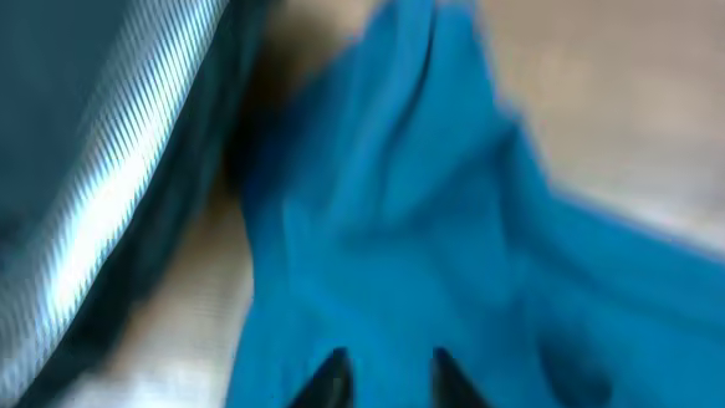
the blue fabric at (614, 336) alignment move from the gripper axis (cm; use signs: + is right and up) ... [+15.2, -11.8]
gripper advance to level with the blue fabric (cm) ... 14.4
